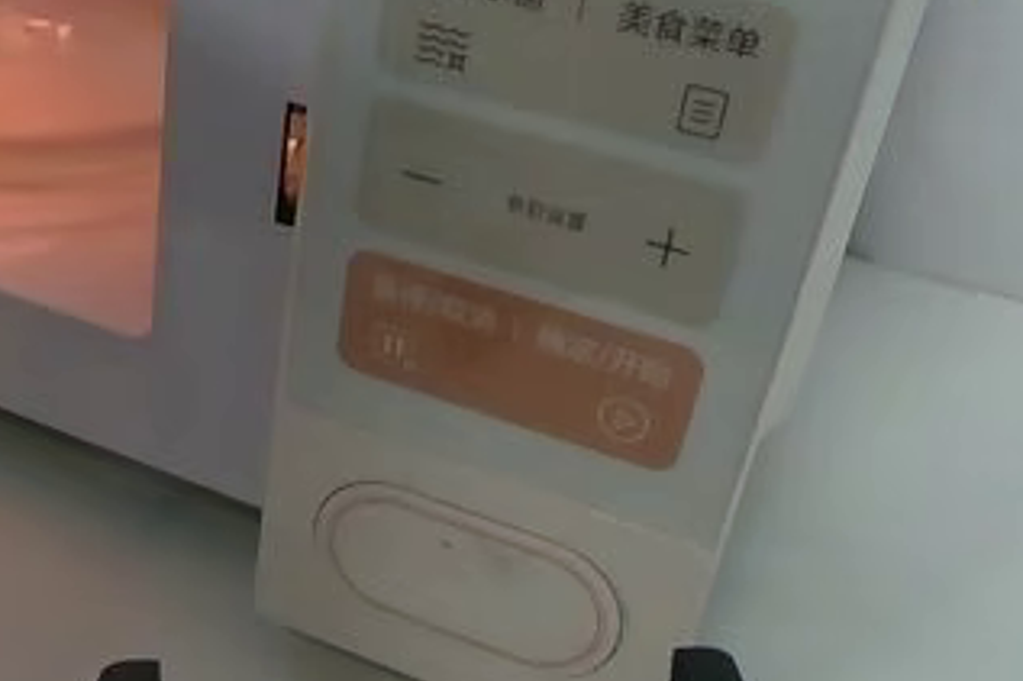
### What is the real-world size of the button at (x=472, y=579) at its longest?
56 millimeters

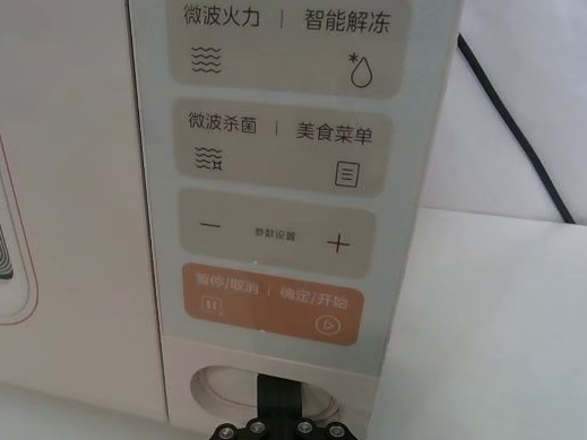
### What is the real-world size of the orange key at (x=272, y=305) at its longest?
59 millimeters

